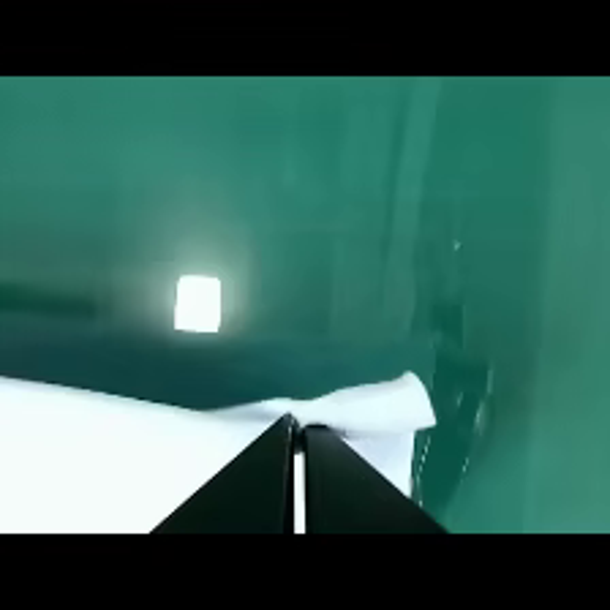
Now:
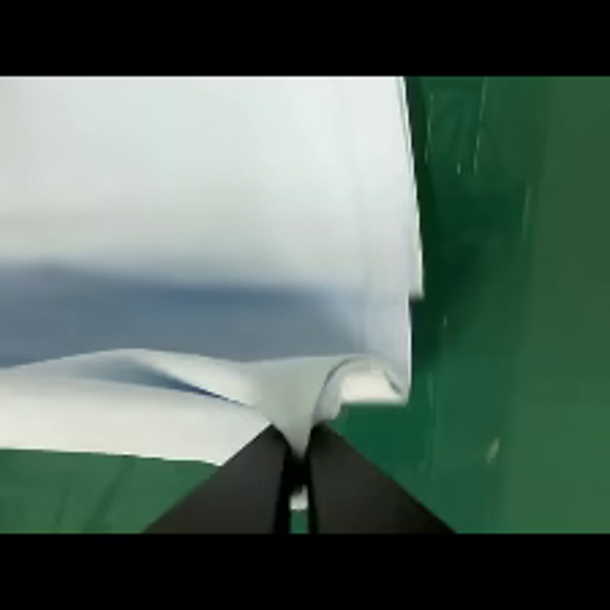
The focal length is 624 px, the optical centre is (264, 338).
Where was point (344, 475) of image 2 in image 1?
on the gripper
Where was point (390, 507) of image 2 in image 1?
on the gripper
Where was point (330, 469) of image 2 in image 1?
on the gripper
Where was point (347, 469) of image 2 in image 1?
on the gripper
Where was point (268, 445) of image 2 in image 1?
on the gripper
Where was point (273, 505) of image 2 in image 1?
on the gripper
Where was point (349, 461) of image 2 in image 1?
on the gripper
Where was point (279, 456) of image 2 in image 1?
on the gripper
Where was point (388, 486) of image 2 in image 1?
on the gripper
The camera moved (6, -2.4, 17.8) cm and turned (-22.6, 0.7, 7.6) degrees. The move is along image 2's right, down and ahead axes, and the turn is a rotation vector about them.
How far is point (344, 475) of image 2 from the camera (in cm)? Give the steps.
Same point in image 1: it moves with the camera, so can't triangulate
Depth ≈ 12.8 cm
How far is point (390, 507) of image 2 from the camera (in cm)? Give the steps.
Same point in image 1: it moves with the camera, so can't triangulate
Depth ≈ 11.4 cm
